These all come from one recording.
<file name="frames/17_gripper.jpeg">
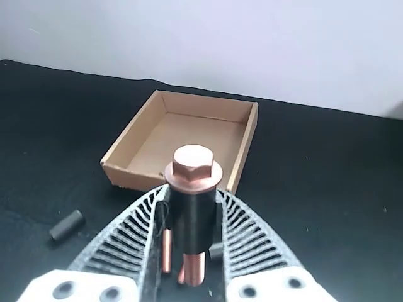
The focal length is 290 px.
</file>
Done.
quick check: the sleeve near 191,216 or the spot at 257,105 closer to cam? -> sleeve near 191,216
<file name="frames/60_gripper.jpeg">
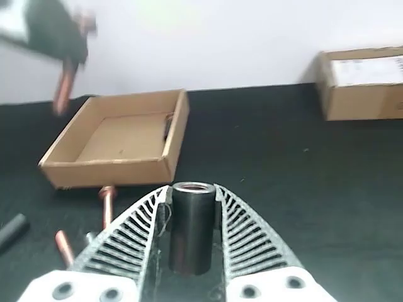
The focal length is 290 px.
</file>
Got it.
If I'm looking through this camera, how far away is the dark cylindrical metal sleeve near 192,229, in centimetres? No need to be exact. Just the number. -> 12
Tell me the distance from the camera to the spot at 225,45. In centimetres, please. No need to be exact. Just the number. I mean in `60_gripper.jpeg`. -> 46
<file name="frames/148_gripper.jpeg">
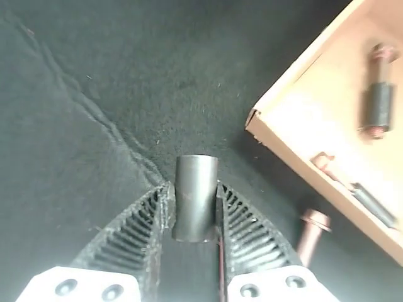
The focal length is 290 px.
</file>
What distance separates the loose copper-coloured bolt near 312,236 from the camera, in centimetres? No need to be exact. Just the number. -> 21
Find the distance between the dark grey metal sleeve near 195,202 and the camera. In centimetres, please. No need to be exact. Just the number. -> 13
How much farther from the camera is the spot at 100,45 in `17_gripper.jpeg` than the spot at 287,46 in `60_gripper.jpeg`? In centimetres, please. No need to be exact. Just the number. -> 9
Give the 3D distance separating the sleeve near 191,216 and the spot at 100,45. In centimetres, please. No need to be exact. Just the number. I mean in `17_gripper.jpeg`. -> 51
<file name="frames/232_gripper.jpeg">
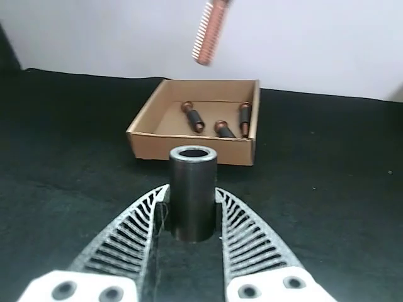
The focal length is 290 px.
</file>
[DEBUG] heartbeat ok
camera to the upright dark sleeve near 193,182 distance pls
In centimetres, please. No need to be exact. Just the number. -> 12
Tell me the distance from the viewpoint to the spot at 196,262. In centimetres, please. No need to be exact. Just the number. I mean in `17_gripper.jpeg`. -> 13
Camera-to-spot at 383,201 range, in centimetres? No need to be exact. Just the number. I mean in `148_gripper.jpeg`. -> 22
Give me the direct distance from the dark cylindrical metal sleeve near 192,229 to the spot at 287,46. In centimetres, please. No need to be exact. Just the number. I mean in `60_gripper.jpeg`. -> 41
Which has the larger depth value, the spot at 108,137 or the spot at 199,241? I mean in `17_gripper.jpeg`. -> spot at 108,137
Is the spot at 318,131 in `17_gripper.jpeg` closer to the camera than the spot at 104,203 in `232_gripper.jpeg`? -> No.
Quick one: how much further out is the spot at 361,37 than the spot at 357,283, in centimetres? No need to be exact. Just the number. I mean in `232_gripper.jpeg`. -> 17
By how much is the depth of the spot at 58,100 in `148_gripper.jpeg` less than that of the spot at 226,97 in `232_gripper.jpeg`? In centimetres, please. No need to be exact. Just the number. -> 24
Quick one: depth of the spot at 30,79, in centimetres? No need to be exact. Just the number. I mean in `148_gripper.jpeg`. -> 24
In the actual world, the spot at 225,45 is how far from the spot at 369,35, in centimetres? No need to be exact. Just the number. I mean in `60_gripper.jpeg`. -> 21
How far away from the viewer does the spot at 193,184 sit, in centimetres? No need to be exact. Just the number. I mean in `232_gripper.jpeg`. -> 12
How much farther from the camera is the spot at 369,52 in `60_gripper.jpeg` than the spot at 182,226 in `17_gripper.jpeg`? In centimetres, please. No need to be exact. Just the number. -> 31
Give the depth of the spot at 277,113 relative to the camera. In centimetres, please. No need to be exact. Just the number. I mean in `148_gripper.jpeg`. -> 23
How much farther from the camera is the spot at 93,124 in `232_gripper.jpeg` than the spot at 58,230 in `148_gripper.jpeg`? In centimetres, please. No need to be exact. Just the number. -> 26
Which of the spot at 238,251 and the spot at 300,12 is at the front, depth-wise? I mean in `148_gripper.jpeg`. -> spot at 238,251
